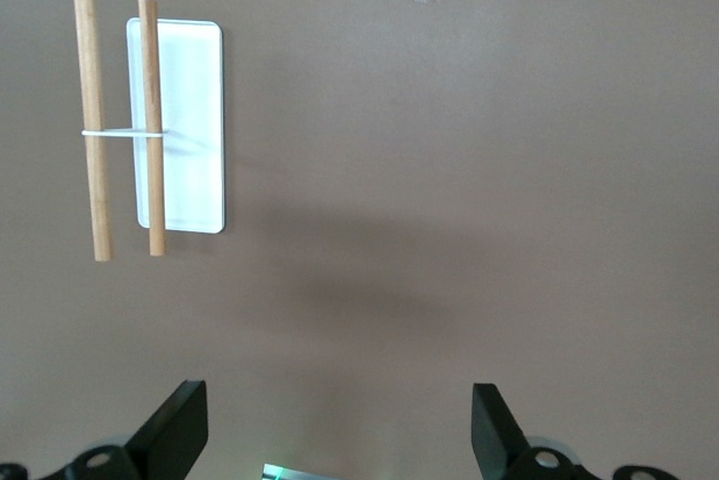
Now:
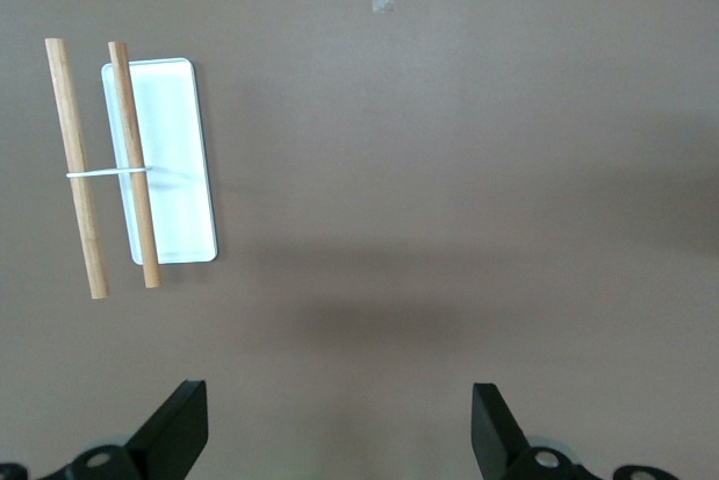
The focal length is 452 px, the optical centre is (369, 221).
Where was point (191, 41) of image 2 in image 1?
[222, 6]
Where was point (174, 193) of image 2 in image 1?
[188, 160]
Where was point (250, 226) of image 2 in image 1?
[261, 203]
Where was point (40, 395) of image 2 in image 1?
[32, 343]
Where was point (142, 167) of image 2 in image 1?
[159, 133]
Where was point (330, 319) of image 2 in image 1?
[330, 305]
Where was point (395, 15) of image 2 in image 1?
[437, 6]
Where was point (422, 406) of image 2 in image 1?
[409, 402]
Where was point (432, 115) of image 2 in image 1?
[461, 115]
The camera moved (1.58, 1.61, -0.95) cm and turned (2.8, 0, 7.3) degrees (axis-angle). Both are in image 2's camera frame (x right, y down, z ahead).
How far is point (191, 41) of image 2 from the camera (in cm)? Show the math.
Same point in image 1: (222, 6)
Lens distortion: small
Without the rotation = (222, 6) rotated by (-2.8, 0, -7.3) degrees = (201, 52)
Parallax in y = 52 - 41 = 11 px
Pixels from centre = 52 - 221 = -169 px
Depth = (focal length * move down - pixels from centre * move ahead) / parallax = (452 * 1.61 - (-169) * (-0.95)) / 11 = (727.72 - 160.55) / 11 = 567.17 / 11 = 51.6 cm
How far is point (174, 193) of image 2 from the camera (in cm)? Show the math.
Same point in image 1: (188, 160)
Lens distortion: small
Without the rotation = (188, 160) rotated by (-2.8, 0, -7.3) degrees = (184, 206)
Parallax in y = 206 - 193 = 13 px
Pixels from centre = 206 - 221 = -15 px
Depth = (focal length * move down - pixels from centre * move ahead) / parallax = (452 * 1.61 - (-15) * (-0.95)) / 13 = (727.72 - 14.25) / 13 = 713.47 / 13 = 54.9 cm
